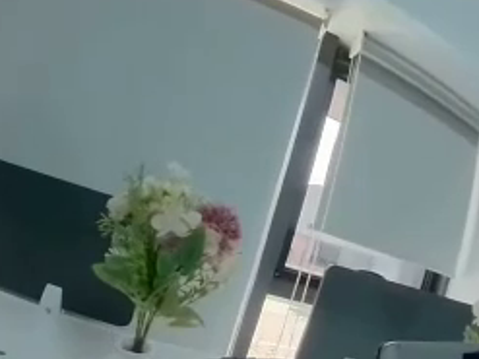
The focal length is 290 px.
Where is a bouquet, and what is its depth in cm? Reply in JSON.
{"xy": [171, 251], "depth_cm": 27.0}
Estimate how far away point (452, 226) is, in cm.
97.3
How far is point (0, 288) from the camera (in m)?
0.479
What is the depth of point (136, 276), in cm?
26.1
